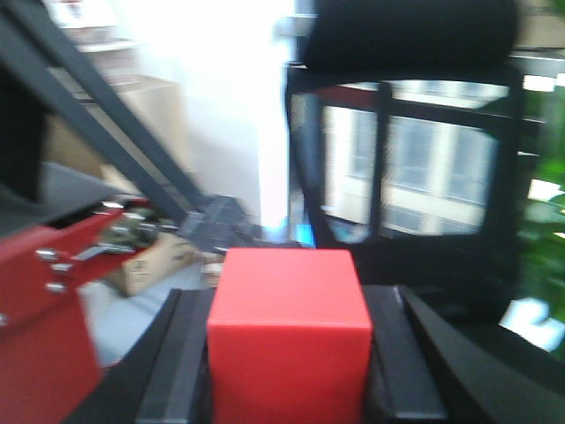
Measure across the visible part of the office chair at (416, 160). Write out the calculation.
Actual size ≈ 41.9 cm
Edge pixels: (290, 160), (517, 160)
Size in the image = 517 - 290 = 227 px
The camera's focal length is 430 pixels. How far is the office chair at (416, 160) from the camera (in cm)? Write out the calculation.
Distance = focal length · actual size / size in the image = 430 · 41.9 / 227 = 79.4 cm
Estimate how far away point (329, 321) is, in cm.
8.3
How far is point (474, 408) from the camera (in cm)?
6.9
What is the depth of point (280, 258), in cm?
10.4
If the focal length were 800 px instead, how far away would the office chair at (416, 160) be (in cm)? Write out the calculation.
Distance = focal length · actual size / size in the image = 800 · 41.9 / 227 = 147.7 cm
